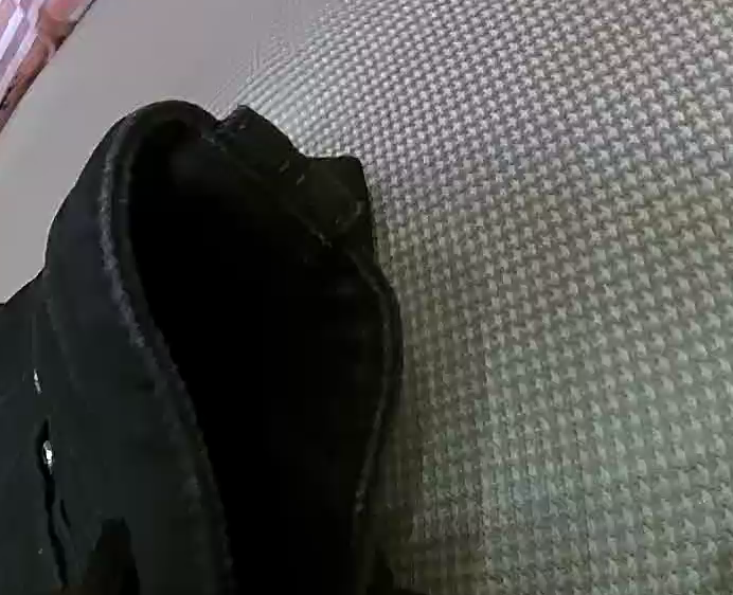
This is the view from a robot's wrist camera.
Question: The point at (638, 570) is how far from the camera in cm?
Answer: about 8.1 cm

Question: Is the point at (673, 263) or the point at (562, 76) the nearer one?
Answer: the point at (673, 263)

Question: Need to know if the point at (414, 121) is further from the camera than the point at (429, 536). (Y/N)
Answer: Y

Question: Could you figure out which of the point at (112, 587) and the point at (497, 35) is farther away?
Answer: the point at (497, 35)

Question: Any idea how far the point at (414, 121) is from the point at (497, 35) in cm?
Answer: about 2.7 cm

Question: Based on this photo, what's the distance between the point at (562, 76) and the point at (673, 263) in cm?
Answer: about 4.3 cm

